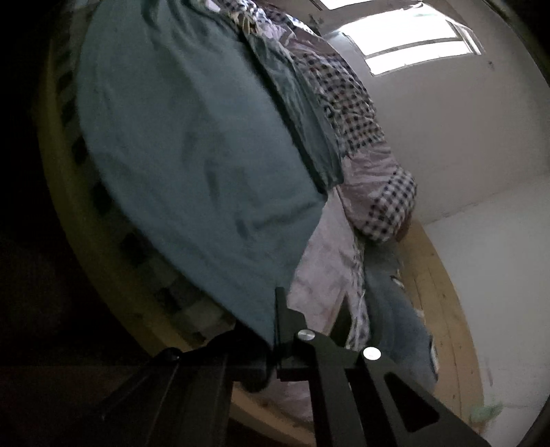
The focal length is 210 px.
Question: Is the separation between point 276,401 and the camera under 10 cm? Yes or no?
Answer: no

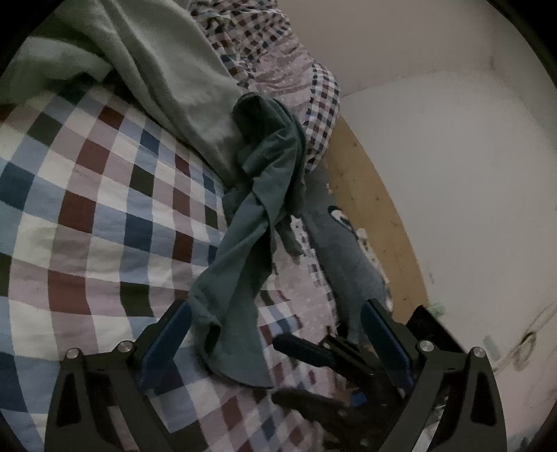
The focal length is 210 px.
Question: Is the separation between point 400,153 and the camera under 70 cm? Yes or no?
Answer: no

